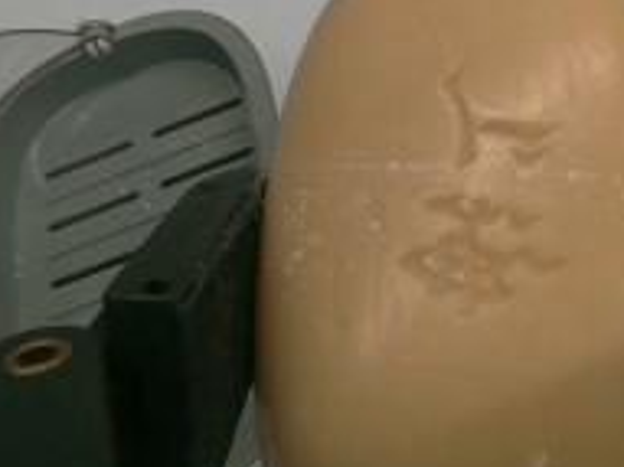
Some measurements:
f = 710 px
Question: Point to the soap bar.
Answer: x=481, y=256

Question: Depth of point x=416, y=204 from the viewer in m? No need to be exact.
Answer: about 0.08 meters

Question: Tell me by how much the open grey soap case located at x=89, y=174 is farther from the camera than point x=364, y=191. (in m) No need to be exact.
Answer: about 0.11 meters

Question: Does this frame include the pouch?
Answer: nope

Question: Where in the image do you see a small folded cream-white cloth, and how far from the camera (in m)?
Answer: not in this picture

